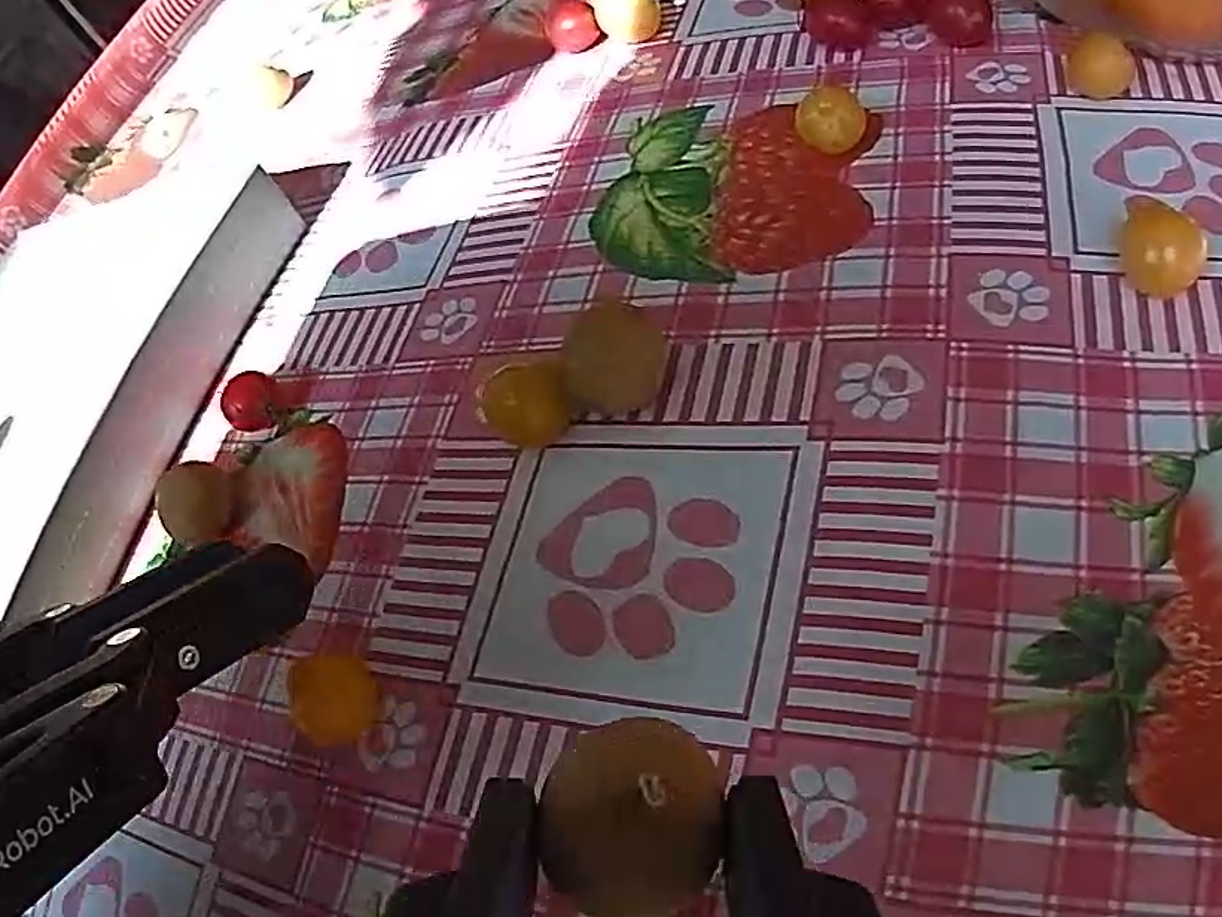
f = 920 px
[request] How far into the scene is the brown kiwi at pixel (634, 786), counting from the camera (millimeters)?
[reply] 112 millimeters
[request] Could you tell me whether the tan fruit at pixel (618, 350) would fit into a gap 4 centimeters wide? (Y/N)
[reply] Y
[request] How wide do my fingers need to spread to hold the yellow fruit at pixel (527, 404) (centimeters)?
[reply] 2 centimeters
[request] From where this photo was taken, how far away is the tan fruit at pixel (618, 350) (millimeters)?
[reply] 202 millimeters
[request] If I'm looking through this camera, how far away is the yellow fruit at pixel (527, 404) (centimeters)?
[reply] 21 centimeters
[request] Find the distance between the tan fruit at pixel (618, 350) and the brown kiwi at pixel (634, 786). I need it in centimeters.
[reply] 12 centimeters
